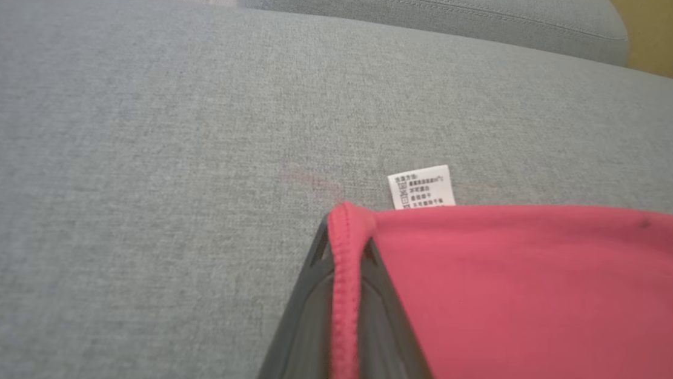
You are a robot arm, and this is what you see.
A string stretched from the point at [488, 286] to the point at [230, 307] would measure 3.4 inches.
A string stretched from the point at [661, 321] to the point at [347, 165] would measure 5.1 inches.
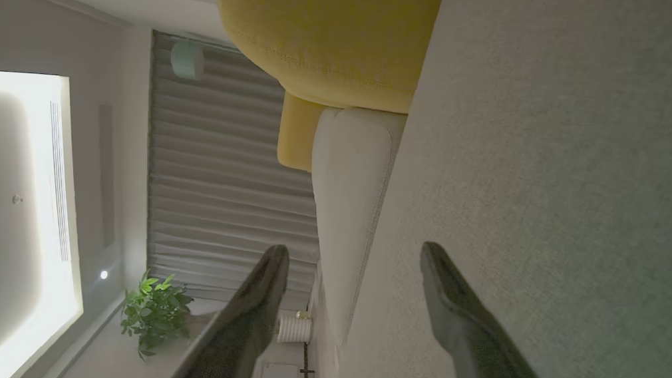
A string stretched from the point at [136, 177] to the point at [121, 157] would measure 10.0 inches.
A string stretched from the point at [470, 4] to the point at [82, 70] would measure 144.2 inches.
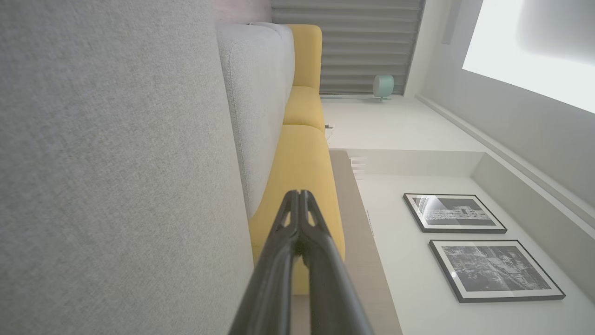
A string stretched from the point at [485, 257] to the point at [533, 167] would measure 39.1 inches.
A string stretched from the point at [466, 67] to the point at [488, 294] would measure 105.2 inches.
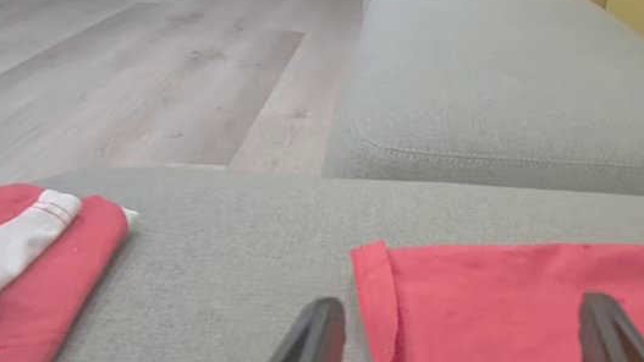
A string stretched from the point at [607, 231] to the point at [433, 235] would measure 4.7 inches.
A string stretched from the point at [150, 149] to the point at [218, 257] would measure 44.6 inches.
